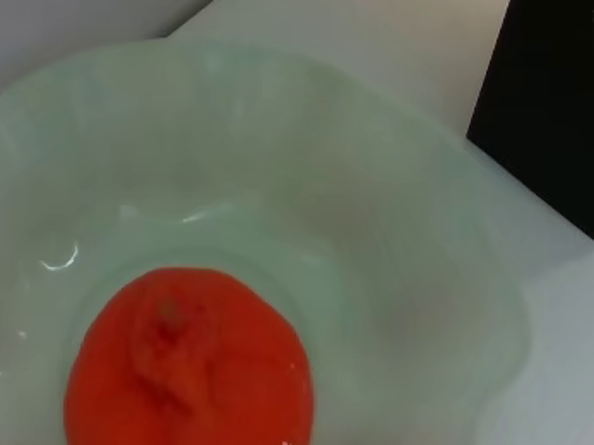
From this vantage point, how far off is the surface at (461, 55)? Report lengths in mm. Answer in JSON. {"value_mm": 470}
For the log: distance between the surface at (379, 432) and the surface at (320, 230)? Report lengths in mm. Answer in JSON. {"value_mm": 82}
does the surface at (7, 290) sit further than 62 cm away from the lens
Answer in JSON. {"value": false}
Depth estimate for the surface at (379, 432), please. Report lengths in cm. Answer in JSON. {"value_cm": 37.1}
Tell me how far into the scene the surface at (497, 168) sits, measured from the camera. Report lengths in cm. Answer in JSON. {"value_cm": 43.7}
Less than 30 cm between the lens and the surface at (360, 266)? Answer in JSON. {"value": false}
